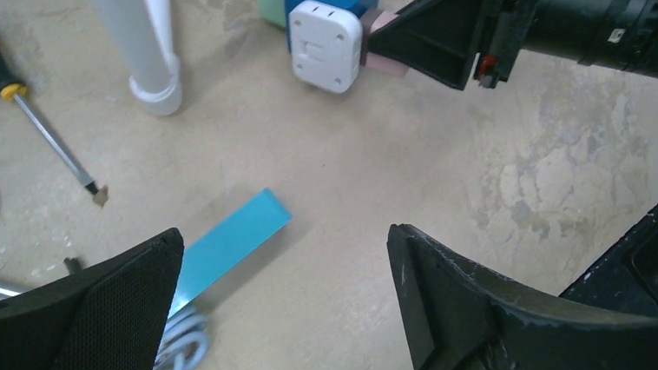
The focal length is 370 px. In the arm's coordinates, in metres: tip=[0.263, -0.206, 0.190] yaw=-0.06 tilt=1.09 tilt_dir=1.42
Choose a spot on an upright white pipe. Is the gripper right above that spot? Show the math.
Upright white pipe: at (141, 28)
Spot straight below the gripper: (267, 243)
Error right in the picture ≈ -0.078 m
Error up in the picture ≈ 0.107 m
Picture right, in the arm's axes = (cos(yaw), sin(yaw)) = (cos(-0.06), sin(-0.06)) = (0.998, -0.060)
Picture up, in the arm's axes = (-sin(yaw), cos(yaw)) = (0.060, 0.998)
Move = error right × picture right + error up × picture up = -0.078 × (0.998, -0.060) + 0.107 × (0.060, 0.998) = (-0.071, 0.111) m
New position = tip + move = (0.263, -0.206) + (-0.071, 0.111) = (0.192, -0.095) m
Distance to move = √((-0.071)² + 0.111²) = 0.132 m
Lined up (within 0.02 m)? 0.132 ≥ 0.02, so no
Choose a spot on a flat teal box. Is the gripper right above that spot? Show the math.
Flat teal box: at (227, 239)
Spot straight below the gripper: (267, 243)
Error right in the picture ≈ -0.028 m
Error up in the picture ≈ 0.002 m
Picture right, in the arm's axes = (cos(yaw), sin(yaw)) = (cos(-0.06), sin(-0.06)) = (0.998, -0.060)
Picture up, in the arm's axes = (-sin(yaw), cos(yaw)) = (0.060, 0.998)
Move = error right × picture right + error up × picture up = -0.028 × (0.998, -0.060) + 0.002 × (0.060, 0.998) = (-0.028, 0.004) m
New position = tip + move = (0.263, -0.206) + (-0.028, 0.004) = (0.235, -0.202) m
Distance to move = √((-0.028)² + 0.004²) = 0.028 m
Lined up (within 0.02 m)? 0.028 ≥ 0.02, so no
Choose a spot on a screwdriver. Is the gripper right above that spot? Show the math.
Screwdriver: at (11, 89)
Spot straight below the gripper: (267, 243)
Error right in the picture ≈ -0.199 m
Error up in the picture ≈ 0.113 m
Picture right, in the arm's axes = (cos(yaw), sin(yaw)) = (cos(-0.06), sin(-0.06)) = (0.998, -0.060)
Picture up, in the arm's axes = (-sin(yaw), cos(yaw)) = (0.060, 0.998)
Move = error right × picture right + error up × picture up = -0.199 × (0.998, -0.060) + 0.113 × (0.060, 0.998) = (-0.192, 0.125) m
New position = tip + move = (0.263, -0.206) + (-0.192, 0.125) = (0.071, -0.081) m
Distance to move = √((-0.192)² + 0.125²) = 0.229 m
Lined up (within 0.02 m)? 0.229 ≥ 0.02, so no
